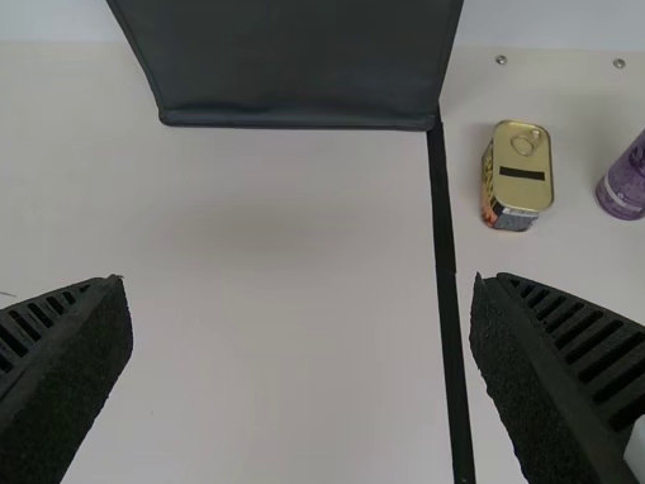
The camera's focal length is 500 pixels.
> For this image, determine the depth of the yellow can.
approximately 45.7 cm
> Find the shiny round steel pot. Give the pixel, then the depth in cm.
I can't tell, because I don't see any shiny round steel pot.
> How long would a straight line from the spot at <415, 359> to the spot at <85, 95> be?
approximately 45.7 cm
